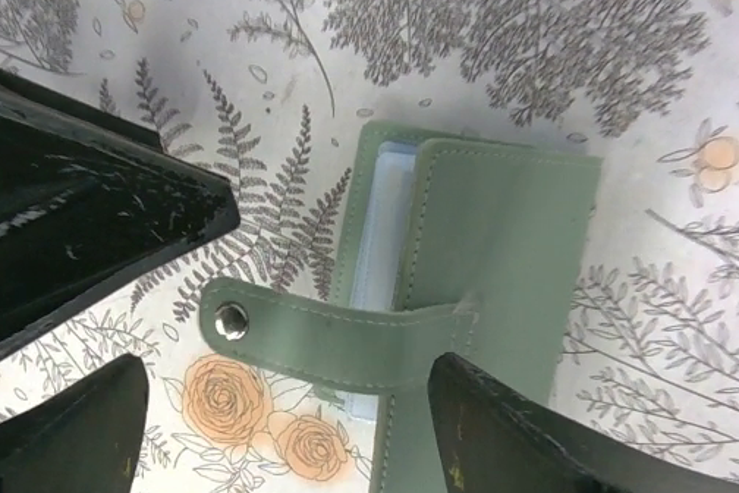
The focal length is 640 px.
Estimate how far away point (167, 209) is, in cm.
14.9
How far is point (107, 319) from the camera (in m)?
0.27
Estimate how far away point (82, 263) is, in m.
0.14
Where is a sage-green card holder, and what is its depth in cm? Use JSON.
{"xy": [502, 198], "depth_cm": 17.0}
